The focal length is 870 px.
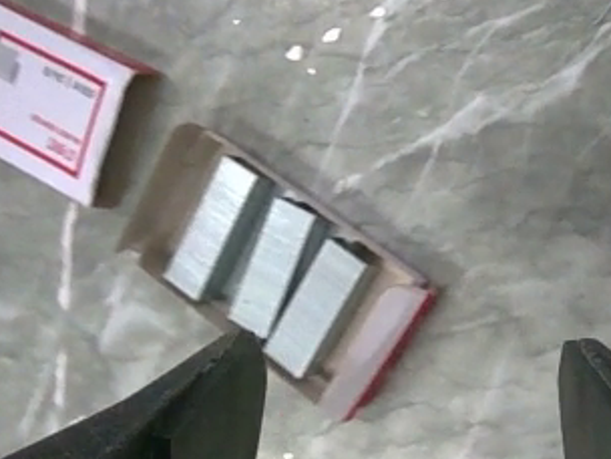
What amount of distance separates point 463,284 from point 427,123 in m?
0.04

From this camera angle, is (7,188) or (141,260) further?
(7,188)

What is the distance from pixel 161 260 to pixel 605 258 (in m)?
0.12

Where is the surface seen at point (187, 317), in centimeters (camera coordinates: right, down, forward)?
(-3.0, 2.3, 23.8)

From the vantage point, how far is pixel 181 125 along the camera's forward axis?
237 millimetres

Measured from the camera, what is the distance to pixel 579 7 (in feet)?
0.61

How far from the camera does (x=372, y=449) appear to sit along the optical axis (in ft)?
0.69

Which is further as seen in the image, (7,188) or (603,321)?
(7,188)

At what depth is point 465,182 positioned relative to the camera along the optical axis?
0.20 meters

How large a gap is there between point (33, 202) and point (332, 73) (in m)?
0.10

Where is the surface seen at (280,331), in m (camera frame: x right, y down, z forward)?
(-0.005, 0.025, 0.216)

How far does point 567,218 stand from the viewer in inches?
7.35

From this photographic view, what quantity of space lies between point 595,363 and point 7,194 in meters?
0.20

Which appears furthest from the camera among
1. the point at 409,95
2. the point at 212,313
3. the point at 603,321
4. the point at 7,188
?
the point at 7,188

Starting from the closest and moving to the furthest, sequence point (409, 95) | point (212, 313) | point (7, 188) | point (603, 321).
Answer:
point (603, 321)
point (409, 95)
point (212, 313)
point (7, 188)

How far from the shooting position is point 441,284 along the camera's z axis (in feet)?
0.66

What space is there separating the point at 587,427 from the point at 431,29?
0.12 meters

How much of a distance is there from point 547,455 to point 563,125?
7.4 cm

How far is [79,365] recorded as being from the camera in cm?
25.7

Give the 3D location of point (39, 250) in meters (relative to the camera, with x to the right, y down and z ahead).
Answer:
(-0.074, 0.006, 0.264)

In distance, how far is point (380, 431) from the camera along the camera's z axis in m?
0.21

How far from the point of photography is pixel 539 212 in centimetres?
19.0

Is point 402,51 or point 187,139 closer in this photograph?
point 402,51
